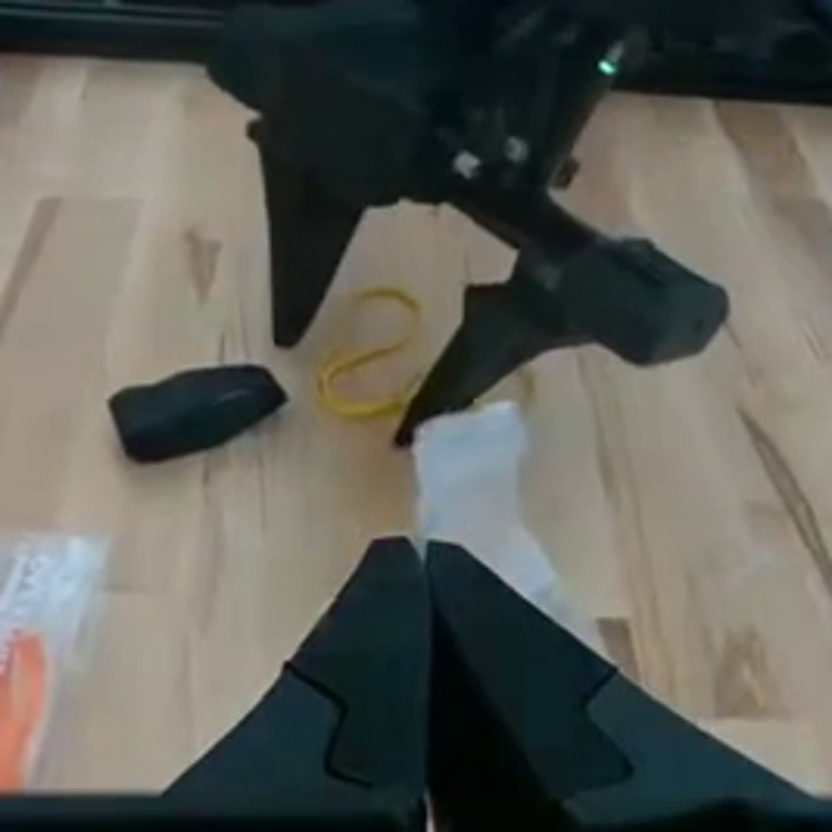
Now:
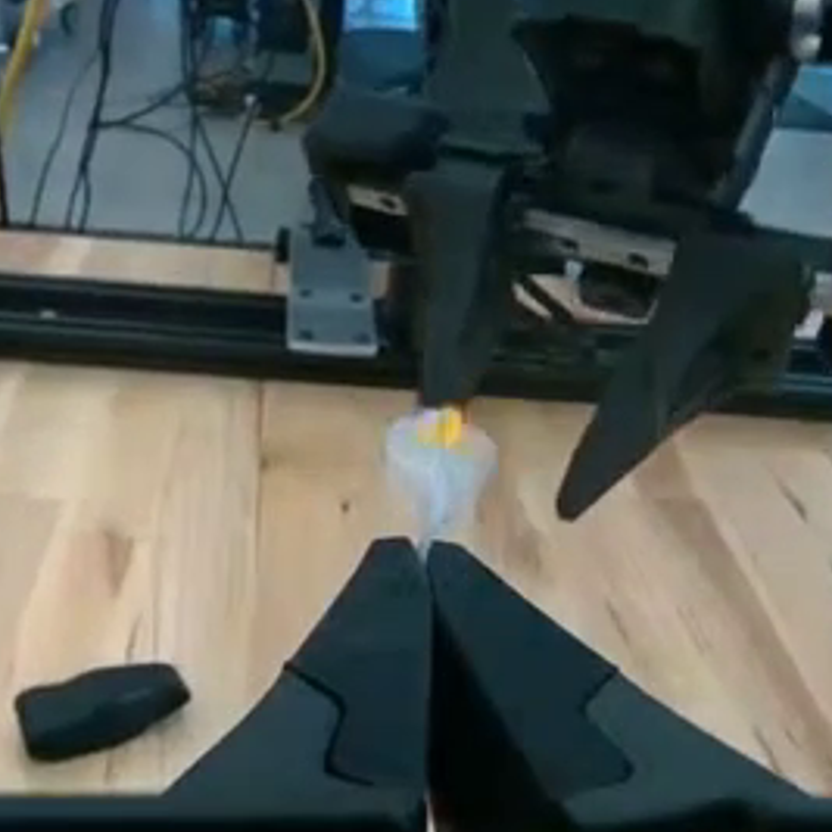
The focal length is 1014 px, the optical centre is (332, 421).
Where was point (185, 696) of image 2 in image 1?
[281, 398]
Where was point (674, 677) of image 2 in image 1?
[787, 383]
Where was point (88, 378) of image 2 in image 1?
[156, 73]
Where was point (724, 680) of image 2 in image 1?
out of view
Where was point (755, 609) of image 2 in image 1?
out of view
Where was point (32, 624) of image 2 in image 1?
[121, 326]
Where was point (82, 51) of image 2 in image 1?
out of view
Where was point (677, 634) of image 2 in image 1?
[792, 339]
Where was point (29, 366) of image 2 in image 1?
[93, 61]
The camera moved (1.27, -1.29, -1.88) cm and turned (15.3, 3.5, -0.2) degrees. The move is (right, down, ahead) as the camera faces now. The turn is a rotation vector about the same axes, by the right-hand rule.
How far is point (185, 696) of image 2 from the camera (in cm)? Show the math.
Match in image 1: (281, 398)
Lens distortion: small
With the camera's turn undone = (281, 398) rotated by (-15.3, -3.5, 0.2) degrees = (215, 674)
Disparity in x = 215 - 185 = 30 px
Pixels from centre = 215 - 332 = -117 px
Depth = (focal length · move right - pixels from centre · move ahead) / disparity = (1014 · 1.27 - (-117) · (-1.88)) / 30 = (1287.78 - 219.96) / 30 = 1067.82 / 30 = 35.6 cm
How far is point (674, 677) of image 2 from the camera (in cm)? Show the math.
Match in image 1: (787, 383)
Lens distortion: small
With the camera's turn undone = (787, 383) rotated by (-15.3, -3.5, 0.2) degrees = (725, 657)
Disparity in x = 725 - 674 = 51 px
Pixels from centre = 725 - 332 = 393 px
Depth = (focal length · move right - pixels from centre · move ahead) / disparity = (1014 · 1.27 - 393 · (-1.88)) / 51 = (1287.78 - (-738.84)) / 51 = 2026.62 / 51 = 39.7 cm
